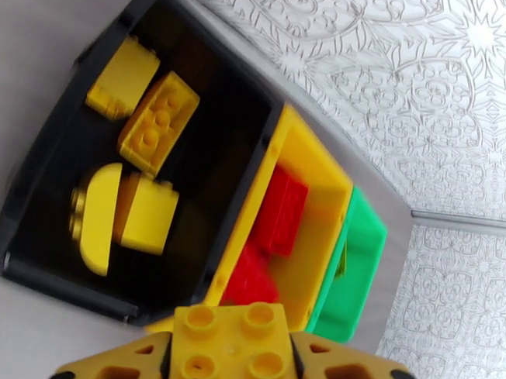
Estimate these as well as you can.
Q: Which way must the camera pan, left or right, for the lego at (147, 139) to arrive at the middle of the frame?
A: Left
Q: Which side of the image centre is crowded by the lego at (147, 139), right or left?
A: Left
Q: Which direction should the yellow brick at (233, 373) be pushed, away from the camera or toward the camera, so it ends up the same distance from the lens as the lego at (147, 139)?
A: Away from the camera
